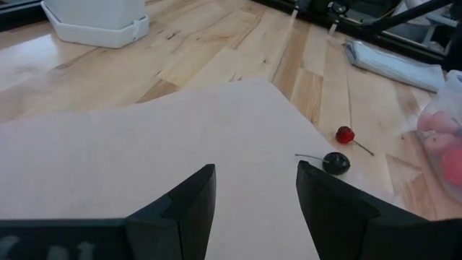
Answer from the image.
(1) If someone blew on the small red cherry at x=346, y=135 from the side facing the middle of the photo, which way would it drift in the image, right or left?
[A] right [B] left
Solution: [A]
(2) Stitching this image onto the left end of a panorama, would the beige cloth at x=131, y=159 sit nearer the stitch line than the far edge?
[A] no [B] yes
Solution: [A]
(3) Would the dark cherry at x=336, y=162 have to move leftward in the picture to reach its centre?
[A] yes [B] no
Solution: [A]
